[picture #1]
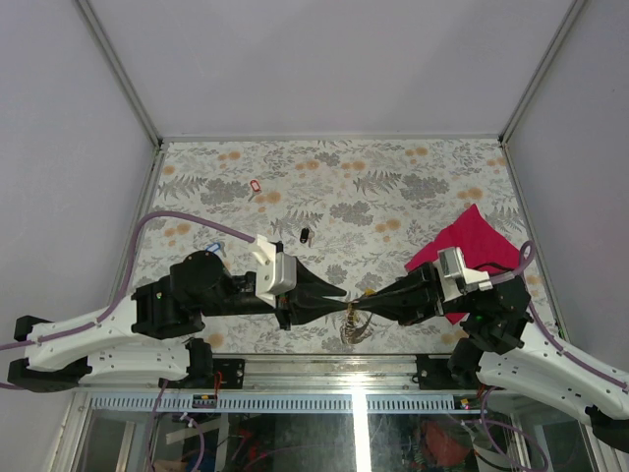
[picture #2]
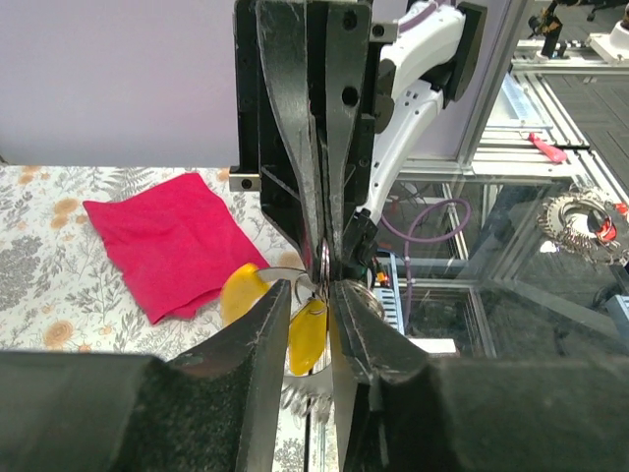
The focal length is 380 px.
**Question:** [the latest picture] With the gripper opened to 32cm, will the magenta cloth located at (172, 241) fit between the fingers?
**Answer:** yes

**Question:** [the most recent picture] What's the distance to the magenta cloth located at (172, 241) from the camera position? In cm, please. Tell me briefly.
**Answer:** It's roughly 62.8cm from the lens.

